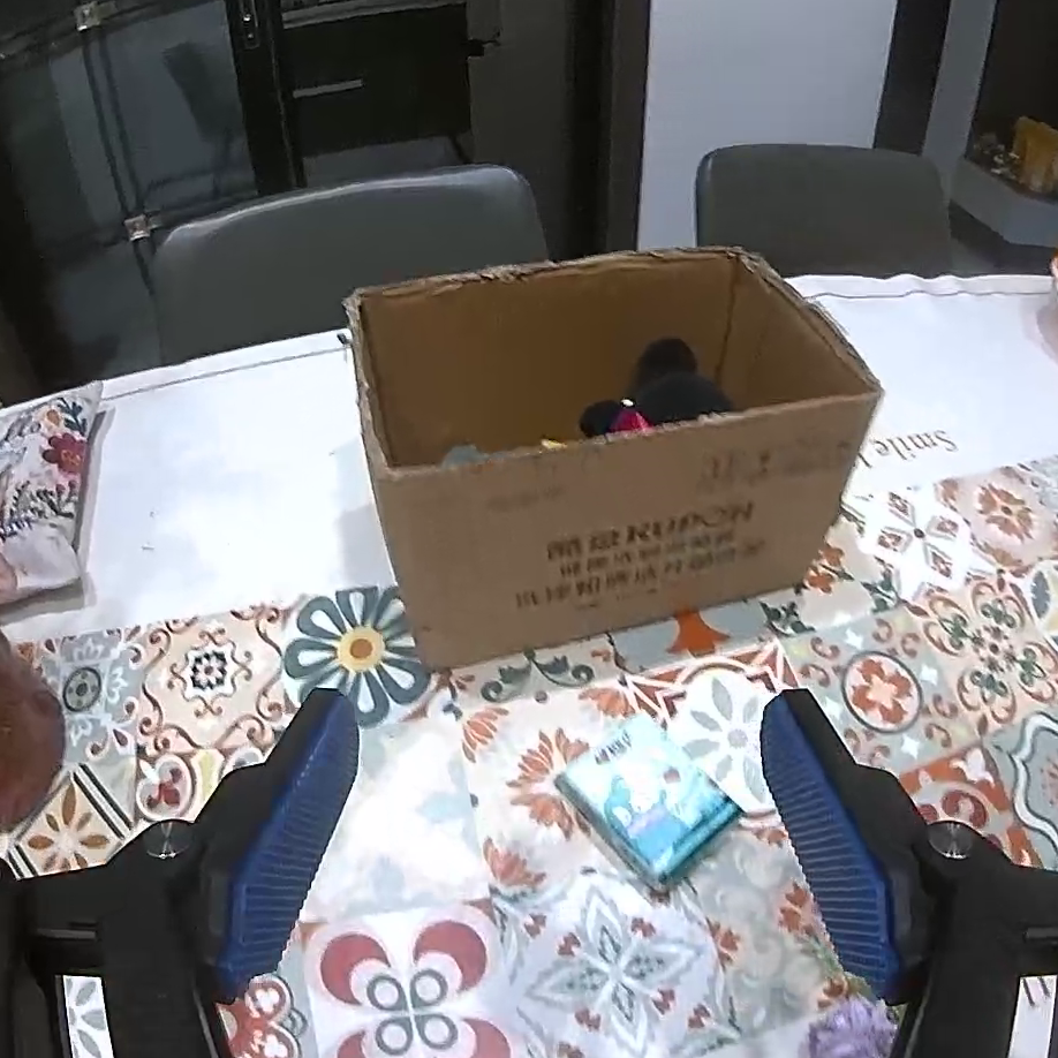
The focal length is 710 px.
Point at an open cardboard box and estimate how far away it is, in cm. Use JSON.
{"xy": [614, 473], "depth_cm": 29.1}
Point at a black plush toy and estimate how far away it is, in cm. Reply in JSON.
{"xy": [666, 398], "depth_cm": 40.3}
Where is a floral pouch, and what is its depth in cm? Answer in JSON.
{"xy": [15, 496], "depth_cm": 38.9}
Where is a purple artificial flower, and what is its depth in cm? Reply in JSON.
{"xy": [851, 1049], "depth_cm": 23.4}
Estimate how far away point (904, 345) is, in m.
0.605
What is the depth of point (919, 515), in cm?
45.6
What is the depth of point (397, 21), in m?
2.460
